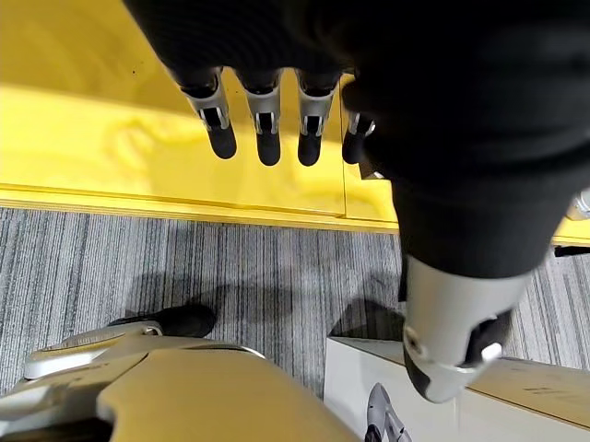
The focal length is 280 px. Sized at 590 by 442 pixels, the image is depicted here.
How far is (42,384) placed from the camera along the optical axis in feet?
0.434

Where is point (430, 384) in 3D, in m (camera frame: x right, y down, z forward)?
(0.042, 0.052, 0.091)

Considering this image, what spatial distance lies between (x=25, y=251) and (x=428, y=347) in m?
0.641

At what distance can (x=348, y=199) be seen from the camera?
0.445m

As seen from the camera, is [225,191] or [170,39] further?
[225,191]

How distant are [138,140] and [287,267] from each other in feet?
1.164

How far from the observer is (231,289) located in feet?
1.826

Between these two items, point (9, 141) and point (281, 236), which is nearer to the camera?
point (9, 141)

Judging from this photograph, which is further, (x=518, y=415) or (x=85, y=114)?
(x=85, y=114)

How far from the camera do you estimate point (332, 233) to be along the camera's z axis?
2.109 ft

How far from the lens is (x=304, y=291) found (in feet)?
1.954

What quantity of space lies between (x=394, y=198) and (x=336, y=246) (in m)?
0.573

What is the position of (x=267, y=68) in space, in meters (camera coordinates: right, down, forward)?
(-0.010, -0.044, 0.077)

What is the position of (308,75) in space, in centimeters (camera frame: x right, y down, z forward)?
(0.2, -5.1, 9.3)

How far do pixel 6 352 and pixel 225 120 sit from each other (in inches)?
22.86

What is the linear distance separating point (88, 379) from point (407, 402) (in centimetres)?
37.0

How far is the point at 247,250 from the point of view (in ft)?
1.908

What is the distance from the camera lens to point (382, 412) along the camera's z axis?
1.335 feet

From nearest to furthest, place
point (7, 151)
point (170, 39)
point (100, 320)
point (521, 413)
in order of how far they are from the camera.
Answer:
1. point (170, 39)
2. point (521, 413)
3. point (7, 151)
4. point (100, 320)

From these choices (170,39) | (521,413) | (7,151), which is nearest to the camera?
(170,39)

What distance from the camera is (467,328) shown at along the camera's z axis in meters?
0.071

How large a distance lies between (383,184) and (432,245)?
1.404 ft

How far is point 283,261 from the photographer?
0.597 m
